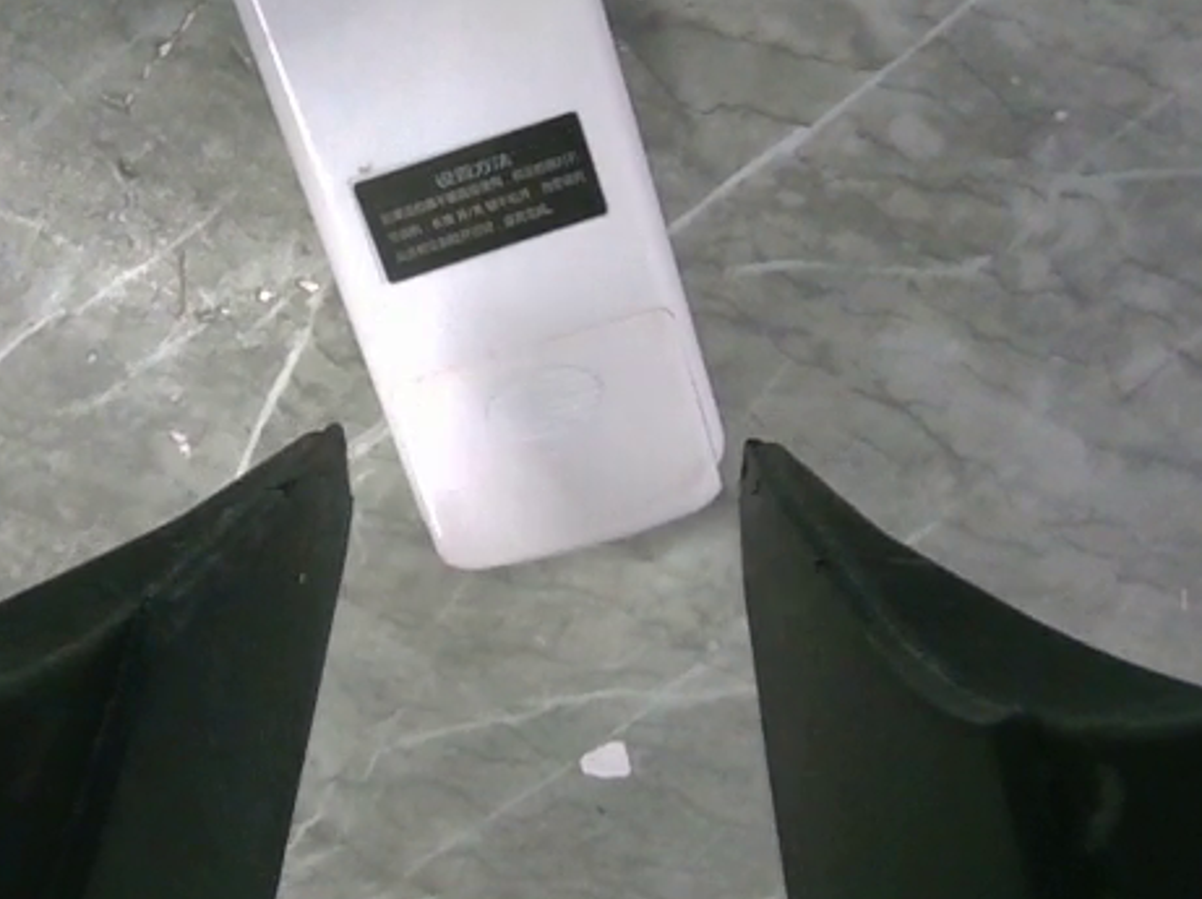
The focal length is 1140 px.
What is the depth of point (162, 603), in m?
0.087
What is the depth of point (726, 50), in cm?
19.1
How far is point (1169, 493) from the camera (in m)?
0.213
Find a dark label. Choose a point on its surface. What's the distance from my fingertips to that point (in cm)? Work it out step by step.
Where the fingertips would meet: pixel (539, 460), depth ≈ 14.9 cm
Dark label: pixel (481, 194), depth ≈ 17.9 cm
Forward = object depth − fingertip depth = 17.9 − 14.9 = 3.0 cm
Right of the fingertips ≈ -1.0 cm
Down from the fingertips ≈ -3.8 cm
Distance = √(forward² + right² + down²) = √(3.0² + (-1.0)² + (-3.8)²) = 4.9 cm
